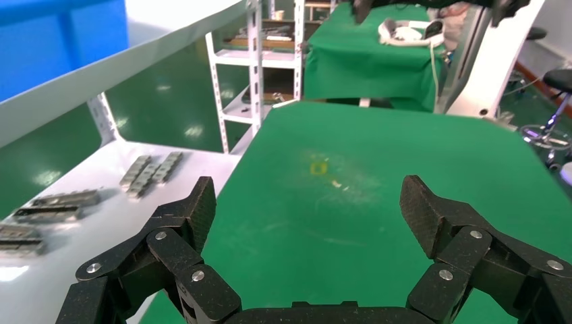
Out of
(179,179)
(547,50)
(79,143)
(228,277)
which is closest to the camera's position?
(228,277)

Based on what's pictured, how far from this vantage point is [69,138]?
204.6cm

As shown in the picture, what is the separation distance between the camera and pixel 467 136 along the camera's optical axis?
25.88 inches

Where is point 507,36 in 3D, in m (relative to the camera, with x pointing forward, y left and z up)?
(1.447, -1.099, 0.645)

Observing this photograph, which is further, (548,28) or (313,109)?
(548,28)

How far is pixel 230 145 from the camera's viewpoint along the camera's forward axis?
1981 mm

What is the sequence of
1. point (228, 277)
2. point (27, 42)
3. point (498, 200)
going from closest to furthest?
point (27, 42)
point (228, 277)
point (498, 200)

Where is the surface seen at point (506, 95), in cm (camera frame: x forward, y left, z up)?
(262.9, -199.0, 63.4)

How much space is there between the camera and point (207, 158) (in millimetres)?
787

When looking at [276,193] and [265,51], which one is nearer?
[276,193]

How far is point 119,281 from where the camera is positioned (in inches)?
3.69

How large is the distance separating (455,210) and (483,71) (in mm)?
1829

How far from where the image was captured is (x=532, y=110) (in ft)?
7.934

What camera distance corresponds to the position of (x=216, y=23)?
1.312 ft

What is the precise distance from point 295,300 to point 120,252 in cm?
30.1

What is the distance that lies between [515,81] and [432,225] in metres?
3.461

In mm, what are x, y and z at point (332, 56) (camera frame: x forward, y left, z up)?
(1225, -190, 457)

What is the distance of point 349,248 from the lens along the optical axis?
421mm

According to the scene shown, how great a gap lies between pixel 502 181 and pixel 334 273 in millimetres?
386

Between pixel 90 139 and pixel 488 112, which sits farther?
pixel 90 139

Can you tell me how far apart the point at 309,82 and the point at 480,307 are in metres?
1.112

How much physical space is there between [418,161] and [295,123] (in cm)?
28.4

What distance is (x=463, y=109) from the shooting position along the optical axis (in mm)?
1708
